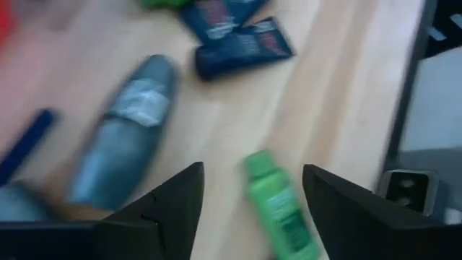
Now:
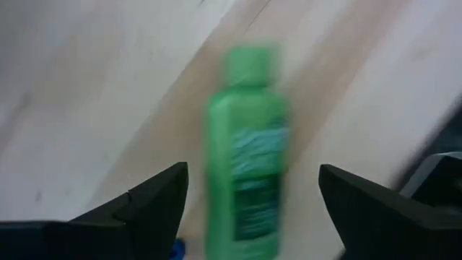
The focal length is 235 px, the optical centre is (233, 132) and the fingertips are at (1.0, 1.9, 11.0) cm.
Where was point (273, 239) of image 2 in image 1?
[312, 247]
